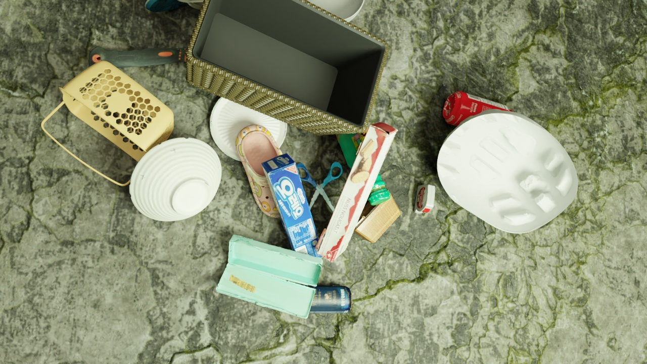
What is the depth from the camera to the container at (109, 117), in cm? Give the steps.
Opposite edges: (59, 88), (144, 154)
Physical span across the line of sight: about 19.7 cm
Apparent span = sqrt((144 - 59)^2 + (154 - 88)^2) = 108 px
Focal length: about 460 px
Distance = focal length * physical span / apparent span = 460 * 19.7 / 108 = 83.9 cm
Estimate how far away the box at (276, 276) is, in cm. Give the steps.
Opposite edges: (225, 266), (315, 292)
Physical span across the line of sight: about 18.0 cm
Apparent span = sqrt((315 - 225)^2 + (292 - 266)^2) = 94 px
Distance = focal length * physical span / apparent span = 460 * 18.0 / 94 = 88.1 cm
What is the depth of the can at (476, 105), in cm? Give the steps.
Opposite edges: (446, 123), (506, 106)
Physical span across the line of sight: about 13.9 cm
Apparent span = sqrt((506 - 446)^2 + (123 - 106)^2) = 62 px
Distance = focal length * physical span / apparent span = 460 * 13.9 / 62 = 103.1 cm
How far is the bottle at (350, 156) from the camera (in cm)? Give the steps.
Opposite edges: (348, 134), (379, 204)
Physical span across the line of sight: about 15.7 cm
Apparent span = sqrt((379 - 348)^2 + (204 - 134)^2) = 77 px
Distance = focal length * physical span / apparent span = 460 * 15.7 / 77 = 93.8 cm
